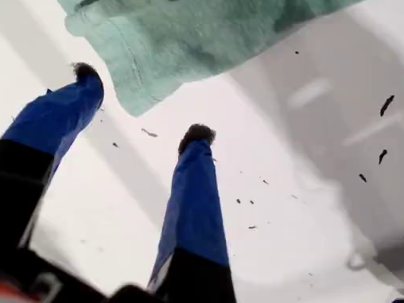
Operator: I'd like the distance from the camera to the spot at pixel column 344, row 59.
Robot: Maybe 6.9 inches.
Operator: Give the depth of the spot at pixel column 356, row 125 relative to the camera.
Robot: The depth is 7.7 inches.
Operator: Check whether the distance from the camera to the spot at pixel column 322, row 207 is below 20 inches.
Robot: Yes.
